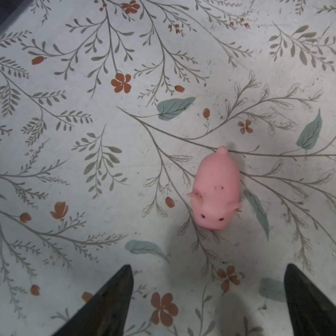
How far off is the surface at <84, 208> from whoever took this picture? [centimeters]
About 15.4 centimeters from the camera.
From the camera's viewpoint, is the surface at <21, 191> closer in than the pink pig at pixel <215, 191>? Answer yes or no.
No.
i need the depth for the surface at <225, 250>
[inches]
Maybe 4.9 inches.
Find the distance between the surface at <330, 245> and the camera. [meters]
The depth is 0.108 meters.
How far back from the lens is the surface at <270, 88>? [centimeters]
That's 14.1 centimeters.
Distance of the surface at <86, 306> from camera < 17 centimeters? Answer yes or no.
Yes.
